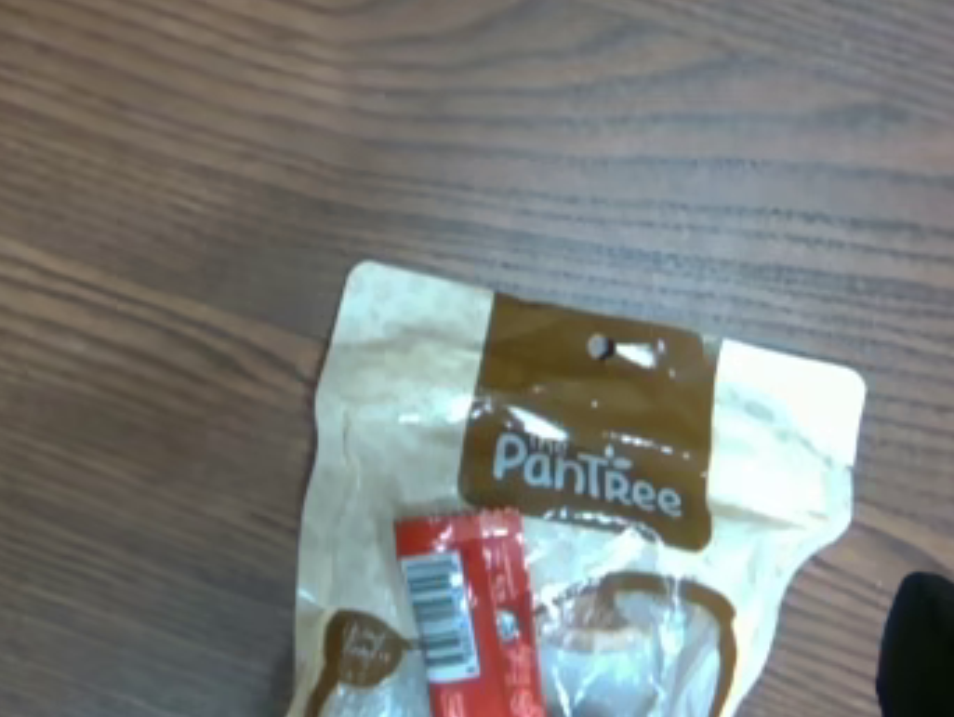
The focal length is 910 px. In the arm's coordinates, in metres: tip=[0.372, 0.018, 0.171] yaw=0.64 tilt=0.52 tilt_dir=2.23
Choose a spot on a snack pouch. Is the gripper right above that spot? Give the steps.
Snack pouch: pixel (648, 433)
Going straight down, the gripper lands at: (388, 464)
Error right in the image ≈ 0.074 m
Error up in the image ≈ 0.009 m
Image right, in the arm's axes = (cos(yaw), sin(yaw)) = (cos(0.64), sin(0.64)) = (0.802, 0.597)
Image up, in the arm's axes = (-sin(yaw), cos(yaw)) = (-0.597, 0.802)
Move = error right × image right + error up × image up = 0.074 × (0.802, 0.597) + 0.009 × (-0.597, 0.802) = (0.054, 0.051) m
New position = tip + move = (0.372, 0.018) + (0.054, 0.051) = (0.426, 0.069) m
Length of the move = √(0.054² + 0.051²) = 0.074 m
Lined up (within 0.02 m)? 0.074 ≥ 0.02, so no
